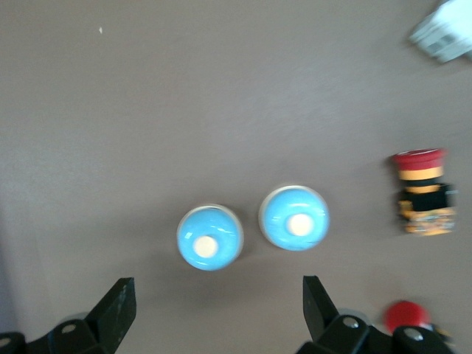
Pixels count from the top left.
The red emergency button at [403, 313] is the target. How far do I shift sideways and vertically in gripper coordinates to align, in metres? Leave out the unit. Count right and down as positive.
[0.172, 0.082]

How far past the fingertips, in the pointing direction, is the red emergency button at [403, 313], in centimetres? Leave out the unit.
9.8

